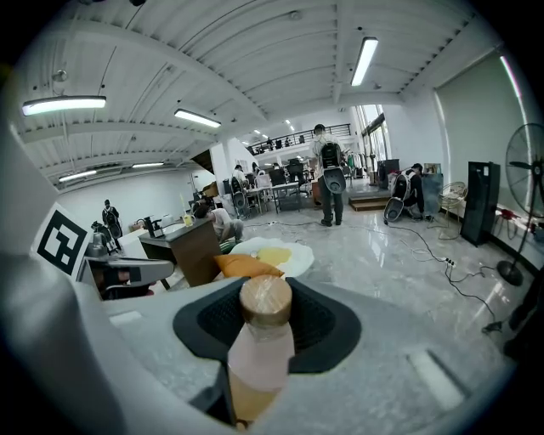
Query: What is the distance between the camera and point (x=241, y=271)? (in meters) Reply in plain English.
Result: It's roughly 0.81 metres from the lens.
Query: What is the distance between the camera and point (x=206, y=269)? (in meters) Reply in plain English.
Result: It's roughly 1.03 metres from the lens.
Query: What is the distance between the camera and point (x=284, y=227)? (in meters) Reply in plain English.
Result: It's roughly 2.55 metres from the lens.
